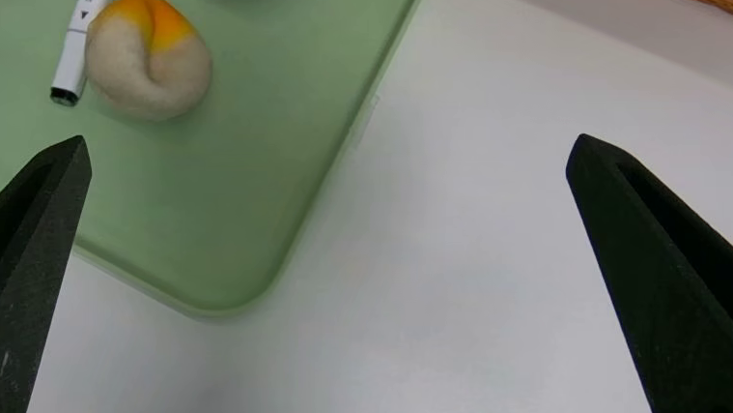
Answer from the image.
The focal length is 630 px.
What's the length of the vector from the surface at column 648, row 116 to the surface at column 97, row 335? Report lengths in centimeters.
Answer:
Approx. 29.9 centimeters.
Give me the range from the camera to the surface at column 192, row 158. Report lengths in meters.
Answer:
Approx. 0.310 meters.
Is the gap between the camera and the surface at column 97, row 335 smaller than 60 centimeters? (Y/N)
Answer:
Y.
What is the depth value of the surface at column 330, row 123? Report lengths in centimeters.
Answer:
Approx. 32.3 centimeters.
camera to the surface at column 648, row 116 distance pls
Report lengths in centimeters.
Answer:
Approx. 34.6 centimeters.
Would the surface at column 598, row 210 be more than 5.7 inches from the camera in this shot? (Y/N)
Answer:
N.
